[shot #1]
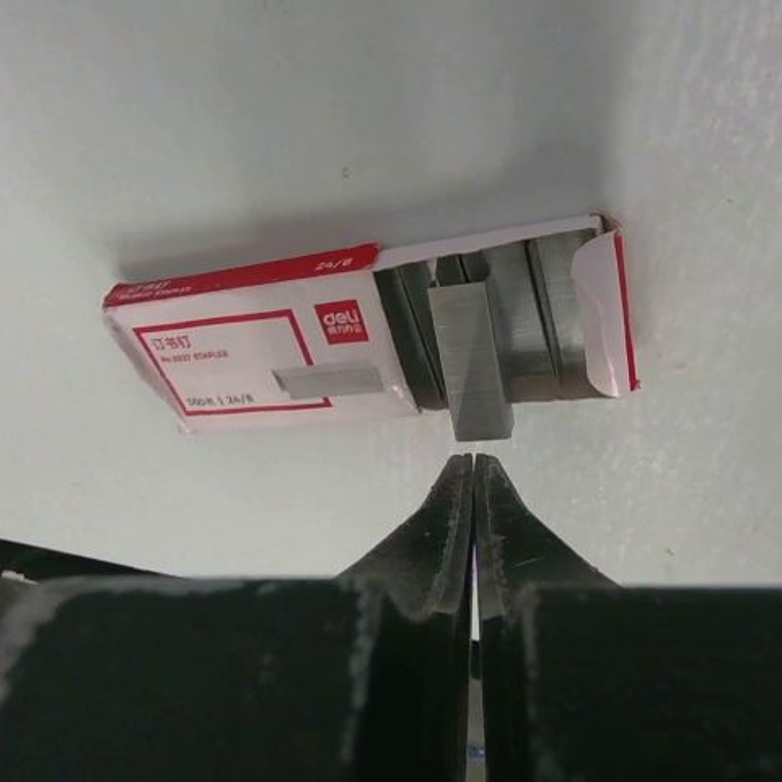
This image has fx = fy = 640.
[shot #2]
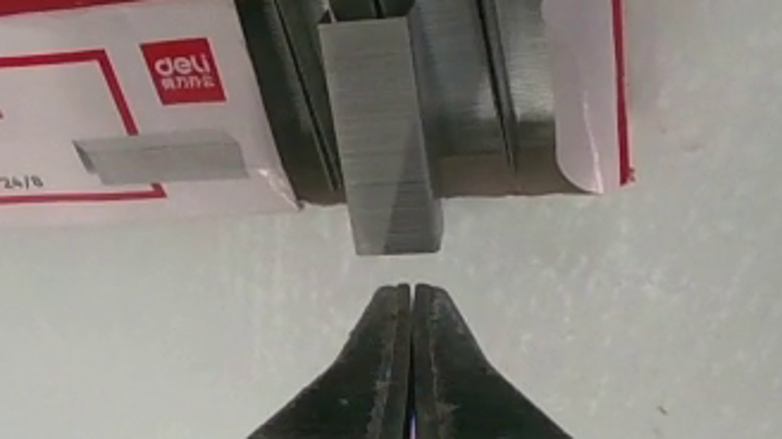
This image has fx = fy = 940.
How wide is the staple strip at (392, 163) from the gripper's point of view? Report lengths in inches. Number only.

0.5

